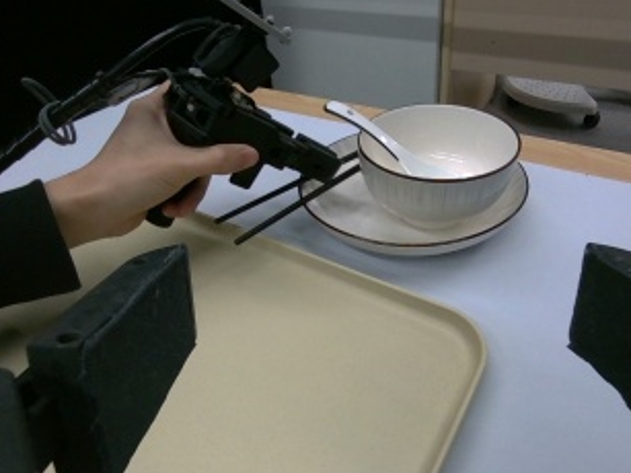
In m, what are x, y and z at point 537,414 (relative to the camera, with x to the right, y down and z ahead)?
(0.114, 0.091, 0.222)

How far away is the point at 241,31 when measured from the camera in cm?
27.6

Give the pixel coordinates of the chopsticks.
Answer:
[282,212]

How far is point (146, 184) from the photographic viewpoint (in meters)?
0.293

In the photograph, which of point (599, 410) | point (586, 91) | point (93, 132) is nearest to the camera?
point (599, 410)

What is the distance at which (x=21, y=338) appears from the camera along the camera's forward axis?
307 mm

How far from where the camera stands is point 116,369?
0.066m

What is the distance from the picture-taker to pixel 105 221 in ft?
0.983

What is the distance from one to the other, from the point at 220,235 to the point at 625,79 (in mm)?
1327

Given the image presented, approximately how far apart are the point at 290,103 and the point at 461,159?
0.347m

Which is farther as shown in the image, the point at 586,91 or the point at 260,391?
the point at 586,91

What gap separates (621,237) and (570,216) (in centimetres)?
3.9

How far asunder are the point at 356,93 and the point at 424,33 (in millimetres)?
341

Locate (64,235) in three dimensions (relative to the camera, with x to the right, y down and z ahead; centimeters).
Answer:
(-15.9, -0.1, 29.3)

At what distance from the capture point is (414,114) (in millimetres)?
361

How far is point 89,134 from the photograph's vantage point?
57.6cm

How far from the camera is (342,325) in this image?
0.921ft

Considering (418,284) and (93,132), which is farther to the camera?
(93,132)
